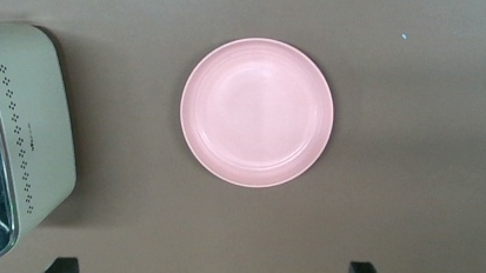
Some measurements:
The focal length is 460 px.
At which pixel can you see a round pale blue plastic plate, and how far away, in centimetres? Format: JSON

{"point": null, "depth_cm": null}

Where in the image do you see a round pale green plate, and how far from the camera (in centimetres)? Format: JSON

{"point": null, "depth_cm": null}

